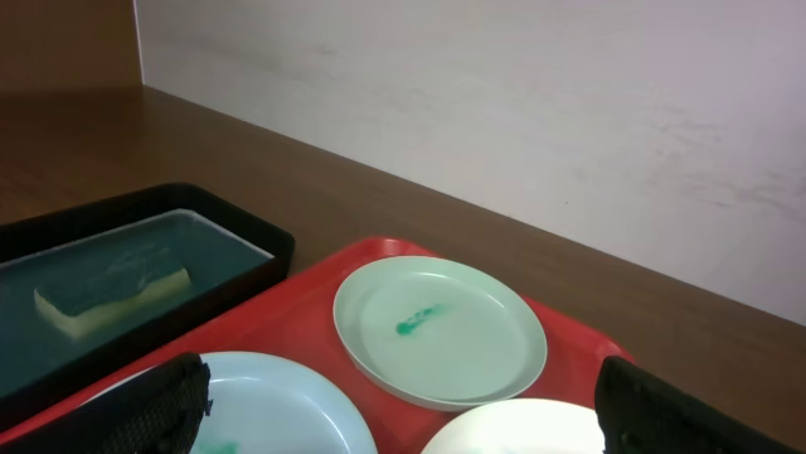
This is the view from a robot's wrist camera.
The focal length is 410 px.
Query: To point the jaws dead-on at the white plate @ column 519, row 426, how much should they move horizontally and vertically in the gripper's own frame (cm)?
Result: 8.2 centimetres to the right; 17.2 centimetres down.
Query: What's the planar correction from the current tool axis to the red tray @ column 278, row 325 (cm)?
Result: 10.4 centimetres to the left; 15.0 centimetres down.
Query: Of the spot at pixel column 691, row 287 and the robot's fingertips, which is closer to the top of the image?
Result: The spot at pixel column 691, row 287.
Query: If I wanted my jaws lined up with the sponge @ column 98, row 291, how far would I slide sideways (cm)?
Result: 25.3 centimetres to the left.
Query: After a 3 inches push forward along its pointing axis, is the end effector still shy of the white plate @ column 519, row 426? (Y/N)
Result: Y.
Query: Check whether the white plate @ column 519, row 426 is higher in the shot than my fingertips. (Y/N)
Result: N.
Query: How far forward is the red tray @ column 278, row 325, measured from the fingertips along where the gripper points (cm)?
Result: 20.8 centimetres.
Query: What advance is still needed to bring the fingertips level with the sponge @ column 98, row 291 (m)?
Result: 0.212 metres.
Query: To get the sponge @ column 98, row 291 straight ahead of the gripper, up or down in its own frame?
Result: Down.
